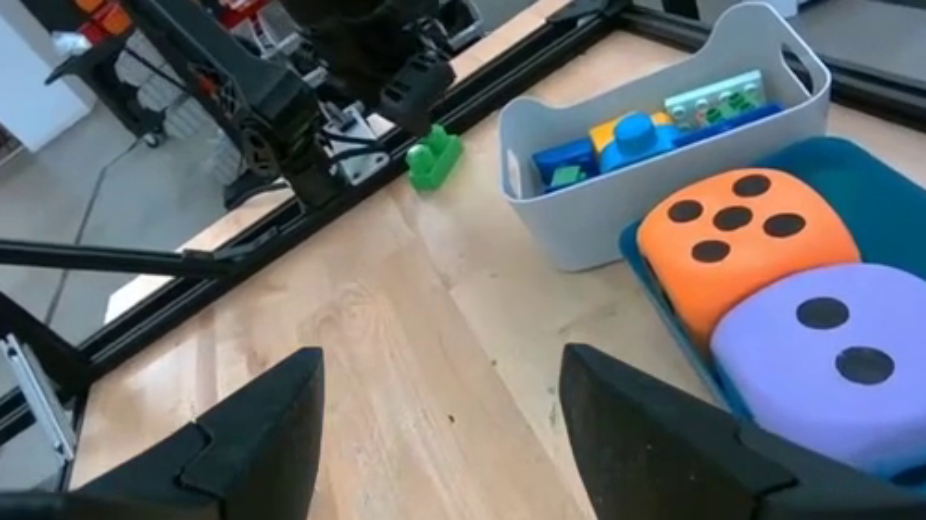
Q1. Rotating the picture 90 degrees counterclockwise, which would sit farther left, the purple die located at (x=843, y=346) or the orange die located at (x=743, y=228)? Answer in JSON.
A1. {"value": "the orange die"}

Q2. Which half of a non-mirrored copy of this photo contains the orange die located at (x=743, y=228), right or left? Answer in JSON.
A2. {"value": "right"}

